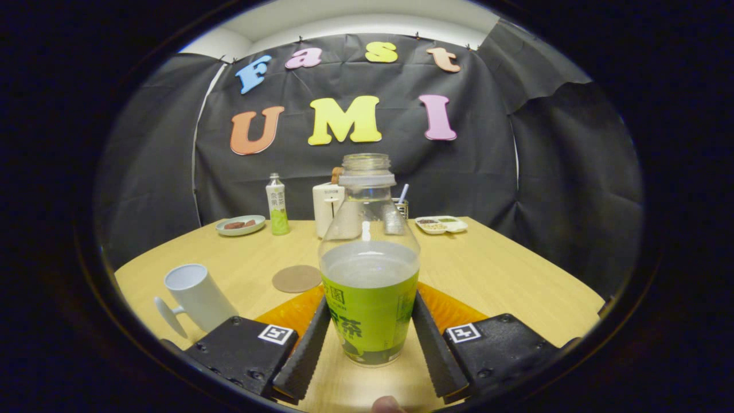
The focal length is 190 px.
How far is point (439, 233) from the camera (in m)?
0.524
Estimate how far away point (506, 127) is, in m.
0.663
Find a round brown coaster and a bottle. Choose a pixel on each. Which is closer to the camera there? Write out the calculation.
Round brown coaster: at (296, 279), depth: about 29.1 cm
Bottle: at (368, 247), depth: about 9.9 cm
Comparison: 9.9 < 29.1
Closer: bottle
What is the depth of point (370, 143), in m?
0.756
